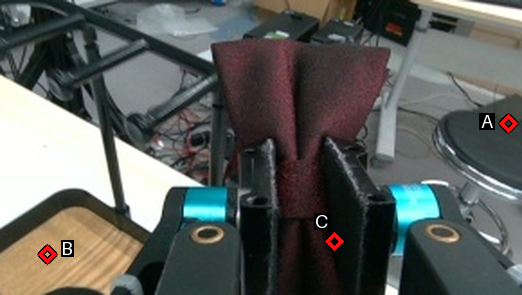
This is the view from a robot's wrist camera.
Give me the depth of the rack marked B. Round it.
29 cm

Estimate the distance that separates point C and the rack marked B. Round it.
27 cm

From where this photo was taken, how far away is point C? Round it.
9 cm

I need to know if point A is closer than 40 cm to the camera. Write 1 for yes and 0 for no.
0

